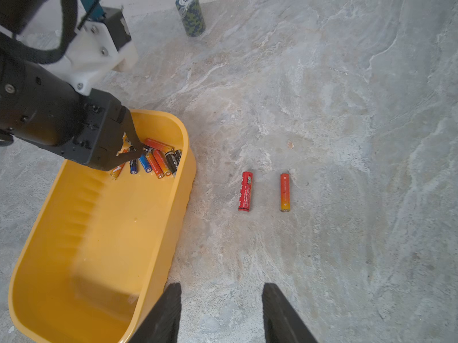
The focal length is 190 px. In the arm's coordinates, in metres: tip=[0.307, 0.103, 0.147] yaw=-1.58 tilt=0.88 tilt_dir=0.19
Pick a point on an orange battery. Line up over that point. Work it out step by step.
Orange battery: at (285, 194)
Where the gripper would land: (250, 278)
Error right in the picture ≈ 0.048 m
Error up in the picture ≈ 0.085 m
Picture right, in the arm's axes = (cos(yaw), sin(yaw)) = (cos(-1.58), sin(-1.58)) = (-0.009, -1.000)
Picture up, in the arm's axes = (-sin(yaw), cos(yaw)) = (1.000, -0.009)
Move = error right × picture right + error up × picture up = 0.048 × (-0.009, -1.000) + 0.085 × (1.000, -0.009) = (0.085, -0.049) m
Goal = tip + move = (0.307, 0.103) + (0.085, -0.049) = (0.392, 0.054) m
Distance to move = √(0.085² + (-0.049)²) = 0.098 m
Lined up before the move (within 0.02 m)? 0.098 ≥ 0.02, so no
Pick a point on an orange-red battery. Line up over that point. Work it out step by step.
Orange-red battery: at (156, 168)
Where the gripper would land: (250, 278)
Error right in the picture ≈ -0.129 m
Error up in the picture ≈ 0.134 m
Picture right, in the arm's axes = (cos(yaw), sin(yaw)) = (cos(-1.58), sin(-1.58)) = (-0.009, -1.000)
Picture up, in the arm's axes = (-sin(yaw), cos(yaw)) = (1.000, -0.009)
Move = error right × picture right + error up × picture up = -0.129 × (-0.009, -1.000) + 0.134 × (1.000, -0.009) = (0.135, 0.128) m
Goal = tip + move = (0.307, 0.103) + (0.135, 0.128) = (0.442, 0.231) m
Distance to move = √(0.135² + 0.128²) = 0.186 m
Lined up before the move (within 0.02 m)? 0.186 ≥ 0.02, so no
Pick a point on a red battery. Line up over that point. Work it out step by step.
Red battery: at (247, 175)
Where the gripper would land: (250, 278)
Error right in the picture ≈ 0.004 m
Error up in the picture ≈ 0.111 m
Picture right, in the arm's axes = (cos(yaw), sin(yaw)) = (cos(-1.58), sin(-1.58)) = (-0.009, -1.000)
Picture up, in the arm's axes = (-sin(yaw), cos(yaw)) = (1.000, -0.009)
Move = error right × picture right + error up × picture up = 0.004 × (-0.009, -1.000) + 0.111 × (1.000, -0.009) = (0.111, -0.005) m
Goal = tip + move = (0.307, 0.103) + (0.111, -0.005) = (0.418, 0.098) m
Distance to move = √(0.111² + (-0.005)²) = 0.111 m
Lined up before the move (within 0.02 m)? 0.111 ≥ 0.02, so no
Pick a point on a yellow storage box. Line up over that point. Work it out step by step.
Yellow storage box: at (91, 270)
Where the gripper would land: (250, 278)
Error right in the picture ≈ -0.218 m
Error up in the picture ≈ 0.004 m
Picture right, in the arm's axes = (cos(yaw), sin(yaw)) = (cos(-1.58), sin(-1.58)) = (-0.009, -1.000)
Picture up, in the arm's axes = (-sin(yaw), cos(yaw)) = (1.000, -0.009)
Move = error right × picture right + error up × picture up = -0.218 × (-0.009, -1.000) + 0.004 × (1.000, -0.009) = (0.006, 0.218) m
Goal = tip + move = (0.307, 0.103) + (0.006, 0.218) = (0.313, 0.321) m
Distance to move = √(0.006² + 0.218²) = 0.218 m
Lined up before the move (within 0.02 m)? 0.218 ≥ 0.02, so no
